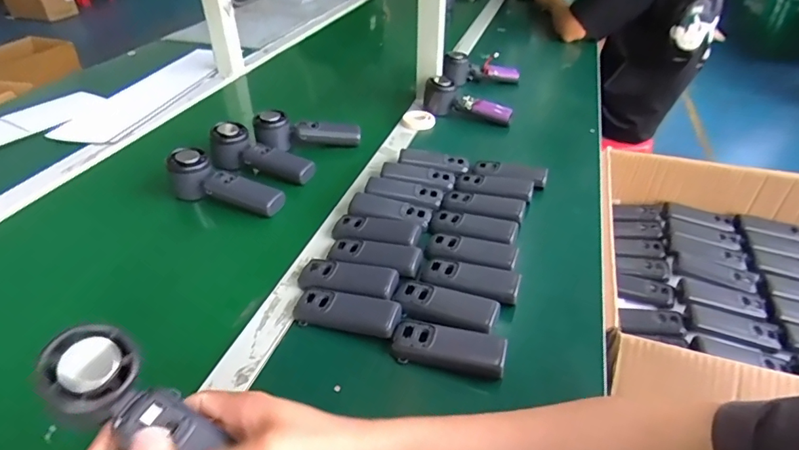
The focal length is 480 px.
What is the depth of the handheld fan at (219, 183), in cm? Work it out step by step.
Opposite edges: (166, 168), (284, 193)
Physical size ≈ 16.0 cm
Size in pixels = √((284 − 166)² + (193 − 168)²) = 121 px
Depth = focal length × physical size / size in pixels = 480 × 16.0 / 121 = 63.5 cm
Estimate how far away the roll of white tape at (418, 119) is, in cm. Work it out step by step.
Opposite edges: (402, 116), (435, 124)
Physical size ≈ 6.0 cm
Size in pixels = √((435 − 402)² + (124 − 116)²) = 34 px
Depth = focal length × physical size / size in pixels = 480 × 6.0 / 34 = 84.7 cm
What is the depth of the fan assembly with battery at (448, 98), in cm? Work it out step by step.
Opposite edges: (423, 96), (513, 110)
Physical size ≈ 16.0 cm
Size in pixels = √((513 − 423)² + (110 − 96)²) = 91 px
Depth = focal length × physical size / size in pixels = 480 × 16.0 / 91 = 84.4 cm
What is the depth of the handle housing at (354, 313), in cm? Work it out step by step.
Opposite edges: (296, 304), (400, 321)
Physical size ≈ 10.6 cm
Size in pixels = √((400 − 296)² + (321 − 304)²) = 105 px
Depth = focal length × physical size / size in pixels = 480 × 10.6 / 105 = 48.5 cm
